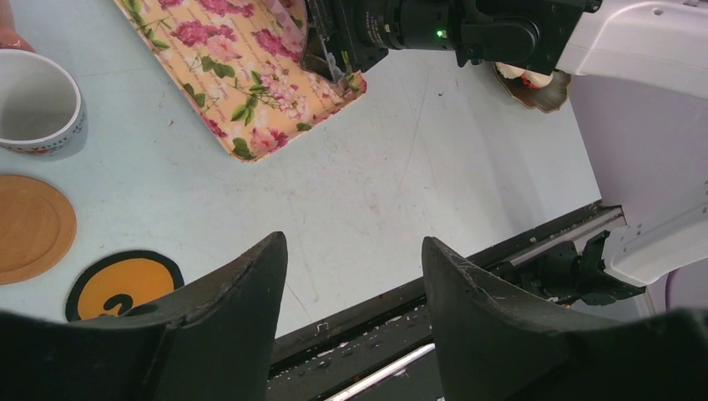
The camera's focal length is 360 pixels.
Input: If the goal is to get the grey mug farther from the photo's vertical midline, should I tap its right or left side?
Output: right
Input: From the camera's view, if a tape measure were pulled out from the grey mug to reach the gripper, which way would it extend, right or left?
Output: right
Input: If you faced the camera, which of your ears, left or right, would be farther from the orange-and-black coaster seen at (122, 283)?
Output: left
